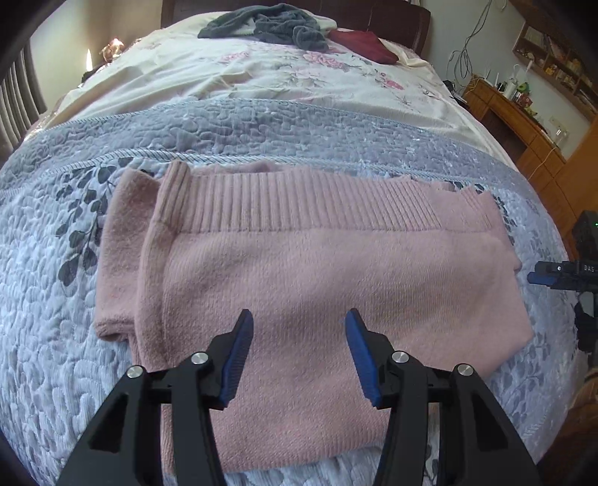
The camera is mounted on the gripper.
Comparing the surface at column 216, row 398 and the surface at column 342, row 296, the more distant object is the surface at column 342, row 296.
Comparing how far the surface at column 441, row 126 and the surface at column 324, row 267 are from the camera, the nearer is the surface at column 324, row 267.
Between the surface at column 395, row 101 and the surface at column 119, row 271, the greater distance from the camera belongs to the surface at column 395, row 101.
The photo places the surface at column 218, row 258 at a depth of 16.3 centimeters.
